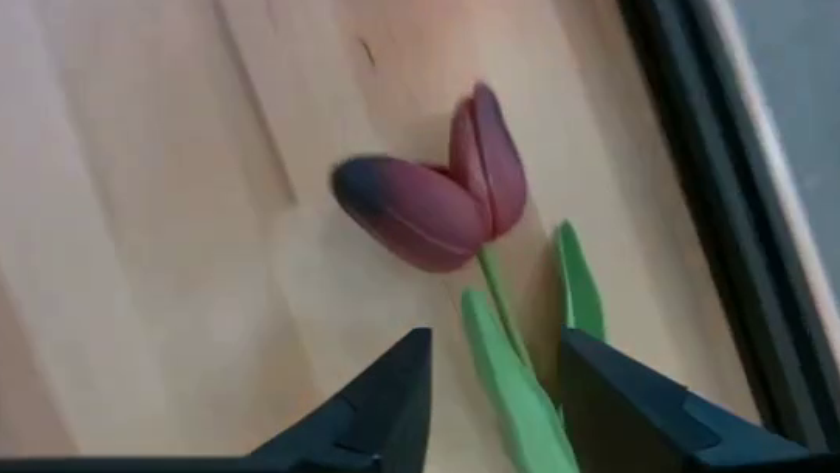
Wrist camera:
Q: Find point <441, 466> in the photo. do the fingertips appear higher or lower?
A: In the photo, the fingertips appear higher than point <441, 466>.
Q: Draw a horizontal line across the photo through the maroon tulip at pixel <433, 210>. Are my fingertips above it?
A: No.
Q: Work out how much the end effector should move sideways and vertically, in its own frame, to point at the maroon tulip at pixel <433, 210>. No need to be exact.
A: You'd move 2 cm to the left and 2 cm up.
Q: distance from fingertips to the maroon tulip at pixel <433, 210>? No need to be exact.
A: The gap is 5 cm.
